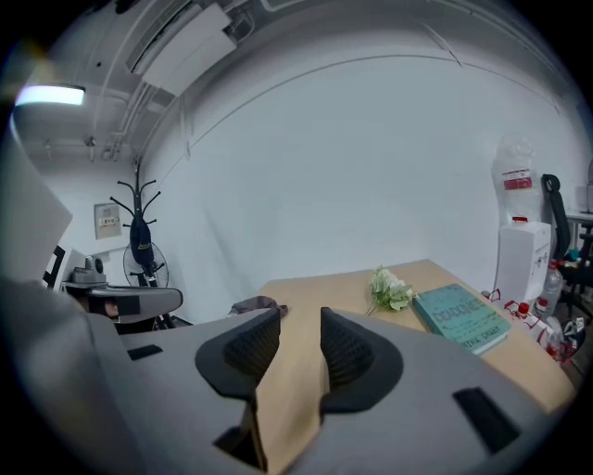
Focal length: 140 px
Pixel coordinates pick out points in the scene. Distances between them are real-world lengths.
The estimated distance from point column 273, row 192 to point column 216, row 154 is 77.3 centimeters.
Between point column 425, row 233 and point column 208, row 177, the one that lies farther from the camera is point column 208, row 177.
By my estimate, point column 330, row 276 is 85.1 centimeters from the camera.
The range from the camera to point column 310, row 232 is 90.3 centimeters.
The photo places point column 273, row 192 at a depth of 95.3 centimeters.
